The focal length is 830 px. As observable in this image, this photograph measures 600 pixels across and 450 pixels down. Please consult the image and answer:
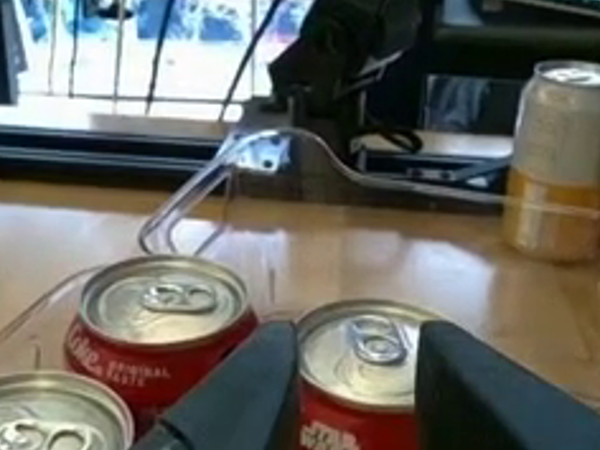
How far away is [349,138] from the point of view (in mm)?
622

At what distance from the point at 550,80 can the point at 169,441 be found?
493 mm

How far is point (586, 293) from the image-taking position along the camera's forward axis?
1.707 ft

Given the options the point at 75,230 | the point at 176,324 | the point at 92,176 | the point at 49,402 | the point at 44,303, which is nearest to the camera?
the point at 49,402

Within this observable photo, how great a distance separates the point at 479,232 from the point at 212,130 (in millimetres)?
253

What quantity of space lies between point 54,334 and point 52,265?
0.263 ft

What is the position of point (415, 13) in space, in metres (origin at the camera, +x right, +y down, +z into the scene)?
(0.081, -0.150, 0.588)

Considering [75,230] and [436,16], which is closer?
[75,230]

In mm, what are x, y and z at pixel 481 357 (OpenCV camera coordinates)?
(20, 15, 94)

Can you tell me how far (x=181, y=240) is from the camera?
1.844 ft

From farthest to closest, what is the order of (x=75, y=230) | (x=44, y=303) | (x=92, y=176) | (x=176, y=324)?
(x=92, y=176), (x=75, y=230), (x=44, y=303), (x=176, y=324)

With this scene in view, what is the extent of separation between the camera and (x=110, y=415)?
20.3cm

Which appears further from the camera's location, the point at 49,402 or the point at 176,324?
the point at 176,324

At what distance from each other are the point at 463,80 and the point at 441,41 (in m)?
0.057

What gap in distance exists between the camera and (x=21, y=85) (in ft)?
8.336

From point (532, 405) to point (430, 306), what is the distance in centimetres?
42.4

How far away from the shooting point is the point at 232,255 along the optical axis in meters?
0.546

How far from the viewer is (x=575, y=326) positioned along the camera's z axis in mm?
487

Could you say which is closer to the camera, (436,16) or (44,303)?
(44,303)

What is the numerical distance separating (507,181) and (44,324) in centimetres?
35.1

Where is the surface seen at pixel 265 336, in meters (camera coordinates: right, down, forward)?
(-0.004, 0.014, 0.100)

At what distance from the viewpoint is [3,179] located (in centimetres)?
64.3

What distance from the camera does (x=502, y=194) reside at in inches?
24.03
